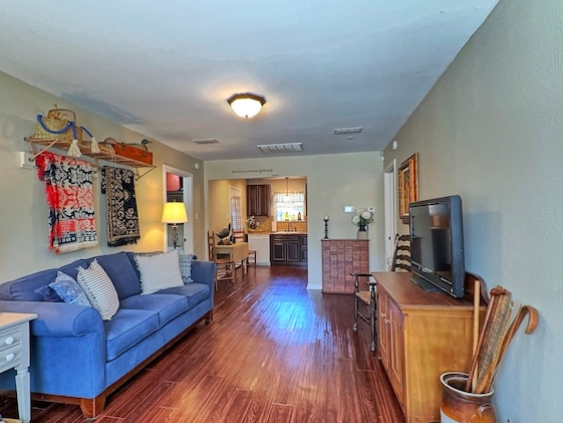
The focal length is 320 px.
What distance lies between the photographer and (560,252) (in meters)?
1.34

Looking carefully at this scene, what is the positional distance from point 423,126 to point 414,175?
0.52 metres

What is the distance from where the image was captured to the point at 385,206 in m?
5.33

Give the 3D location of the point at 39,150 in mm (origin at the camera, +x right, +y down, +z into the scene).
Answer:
(-2121, -534, 2761)

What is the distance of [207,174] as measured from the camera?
6.43 metres

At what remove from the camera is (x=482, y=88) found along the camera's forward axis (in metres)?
1.99

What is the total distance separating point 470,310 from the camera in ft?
6.22

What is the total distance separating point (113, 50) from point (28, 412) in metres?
2.33

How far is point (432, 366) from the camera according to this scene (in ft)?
6.27

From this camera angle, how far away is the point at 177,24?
190cm

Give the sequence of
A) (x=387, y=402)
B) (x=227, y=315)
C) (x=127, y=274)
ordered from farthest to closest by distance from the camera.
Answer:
(x=227, y=315)
(x=127, y=274)
(x=387, y=402)

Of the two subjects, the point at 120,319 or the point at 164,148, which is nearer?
the point at 120,319

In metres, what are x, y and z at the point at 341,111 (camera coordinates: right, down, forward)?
(0.64, -1.08, 3.57)

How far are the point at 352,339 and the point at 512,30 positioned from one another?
2.86m

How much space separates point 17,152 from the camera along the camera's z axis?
2.56 metres

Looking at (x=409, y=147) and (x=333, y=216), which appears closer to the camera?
(x=409, y=147)

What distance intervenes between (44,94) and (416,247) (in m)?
3.47

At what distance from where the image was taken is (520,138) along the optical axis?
5.26 ft

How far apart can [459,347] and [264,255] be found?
7143 millimetres

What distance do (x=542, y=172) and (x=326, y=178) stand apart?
4.54 m

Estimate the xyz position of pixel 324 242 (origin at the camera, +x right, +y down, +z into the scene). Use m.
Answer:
(0.74, 0.55, 5.68)

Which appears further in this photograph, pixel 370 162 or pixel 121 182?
pixel 370 162

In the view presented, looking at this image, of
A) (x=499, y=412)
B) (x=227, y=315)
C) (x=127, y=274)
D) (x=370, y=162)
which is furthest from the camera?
(x=370, y=162)
